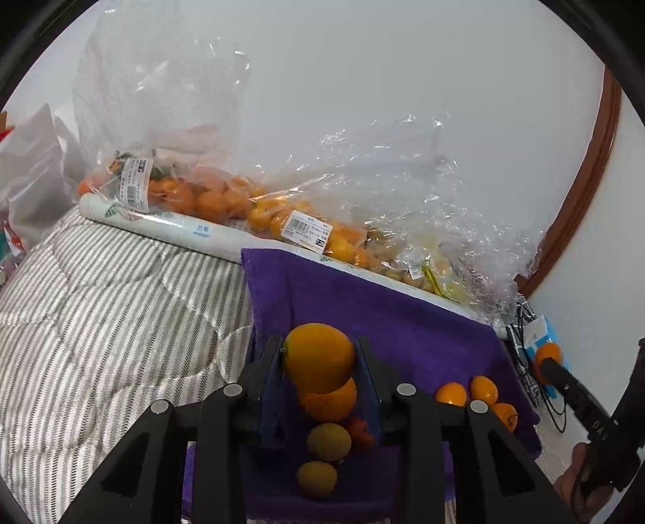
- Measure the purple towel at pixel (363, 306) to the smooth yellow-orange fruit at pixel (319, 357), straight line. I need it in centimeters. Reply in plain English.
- That's roughly 15.4 cm.
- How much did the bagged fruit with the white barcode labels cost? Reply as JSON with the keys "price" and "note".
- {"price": null, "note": "I can't tell the price from this photo."}
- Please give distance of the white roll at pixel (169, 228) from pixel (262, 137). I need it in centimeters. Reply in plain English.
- Close to 17.4 cm.
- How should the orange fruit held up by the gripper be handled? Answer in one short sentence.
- Hold it gently but firmly so it doesn't get bruised or slip.
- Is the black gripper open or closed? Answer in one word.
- Closed
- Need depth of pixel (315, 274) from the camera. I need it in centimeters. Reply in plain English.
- Maybe 23.3 cm.
